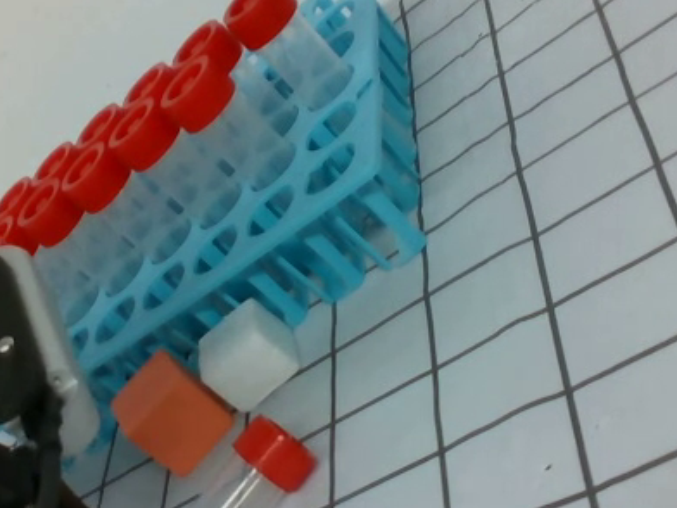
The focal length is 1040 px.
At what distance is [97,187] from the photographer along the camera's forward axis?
0.461 meters

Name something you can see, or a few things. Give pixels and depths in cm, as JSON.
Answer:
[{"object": "white cube", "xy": [247, 361], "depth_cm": 43.6}, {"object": "rack", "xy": [318, 189], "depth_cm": 44.2}]

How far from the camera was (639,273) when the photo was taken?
1.160 ft

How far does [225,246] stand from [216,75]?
0.252 feet

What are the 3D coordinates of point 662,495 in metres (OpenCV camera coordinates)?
(0.089, 0.067, 0.294)

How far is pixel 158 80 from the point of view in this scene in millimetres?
472

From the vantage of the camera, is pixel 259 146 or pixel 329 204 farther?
pixel 259 146

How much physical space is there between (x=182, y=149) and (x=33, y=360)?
0.563ft

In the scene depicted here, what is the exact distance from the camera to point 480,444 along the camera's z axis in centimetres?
34.9

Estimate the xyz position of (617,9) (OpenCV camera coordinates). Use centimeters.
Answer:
(11.6, -10.2, 46.1)

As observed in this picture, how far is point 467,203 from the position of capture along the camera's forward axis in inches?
17.35

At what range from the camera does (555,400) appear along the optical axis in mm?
341

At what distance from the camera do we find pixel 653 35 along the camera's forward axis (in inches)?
17.06

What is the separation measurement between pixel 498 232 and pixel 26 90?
0.386m

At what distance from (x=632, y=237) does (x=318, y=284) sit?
0.465ft

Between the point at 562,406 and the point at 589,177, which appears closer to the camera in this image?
the point at 562,406

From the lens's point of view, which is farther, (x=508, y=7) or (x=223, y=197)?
(x=508, y=7)

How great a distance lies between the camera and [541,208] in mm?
408
